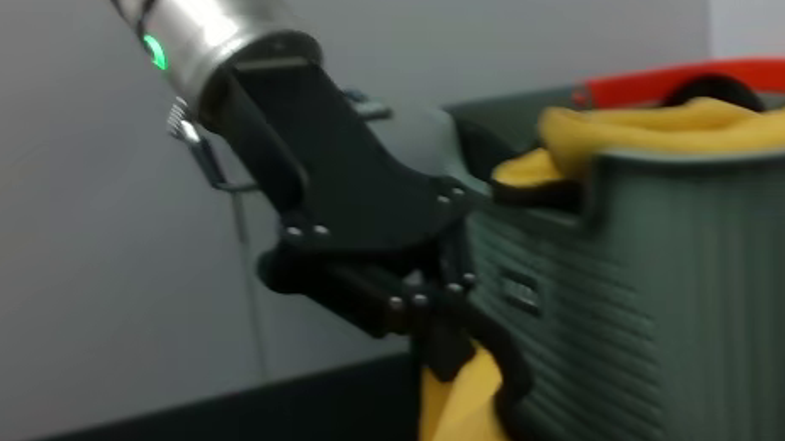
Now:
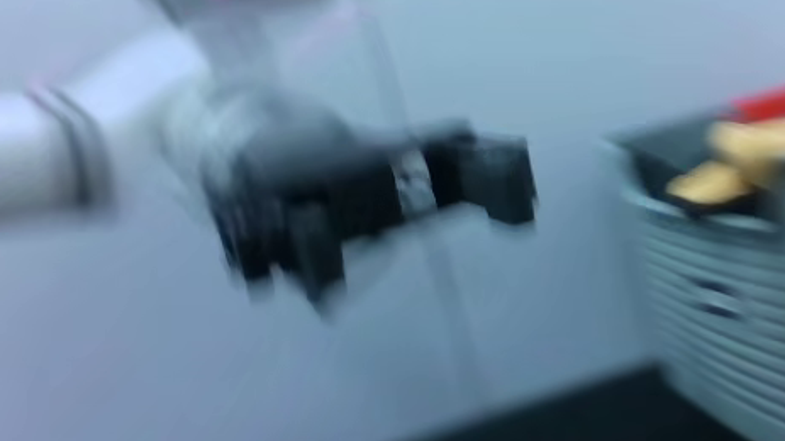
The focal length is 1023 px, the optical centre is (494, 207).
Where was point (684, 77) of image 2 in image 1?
[538, 47]
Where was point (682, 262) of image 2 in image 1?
[493, 245]
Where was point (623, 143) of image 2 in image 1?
[454, 113]
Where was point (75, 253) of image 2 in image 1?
out of view
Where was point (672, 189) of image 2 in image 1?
[488, 165]
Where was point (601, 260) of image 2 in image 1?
hidden
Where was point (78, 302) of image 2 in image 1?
out of view
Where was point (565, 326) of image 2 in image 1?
hidden
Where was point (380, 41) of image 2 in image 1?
out of view
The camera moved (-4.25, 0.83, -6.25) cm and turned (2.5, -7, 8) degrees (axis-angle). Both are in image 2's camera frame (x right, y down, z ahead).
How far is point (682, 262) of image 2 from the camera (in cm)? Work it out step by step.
Match in image 1: (493, 245)
Lens distortion: small
Corrected for the turn = (493, 245) rotated by (-2.5, 7, -8) degrees = (627, 281)
Parallax in x = 627 - 682 = -55 px
Pixels from centre = 627 - 494 = 133 px
Depth = (focal length * move right - pixels from centre * move ahead) / parallax = (1023 * (-4.25) - 133 * (-6.25)) / (-55) = (-4347.75 - (-831.25)) / (-55) = -3516.5 / (-55) = 63.9 cm
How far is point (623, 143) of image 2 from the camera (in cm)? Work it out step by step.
Match in image 1: (454, 113)
Lens distortion: small
Corrected for the turn = (454, 113) rotated by (-2.5, 7, -8) degrees = (569, 155)
Parallax in x = 569 - 623 = -54 px
Pixels from centre = 569 - 494 = 75 px
Depth = (focal length * move right - pixels from centre * move ahead) / parallax = (1023 * (-4.25) - 75 * (-6.25)) / (-54) = (-4347.75 - (-468.75)) / (-54) = -3879 / (-54) = 71.8 cm
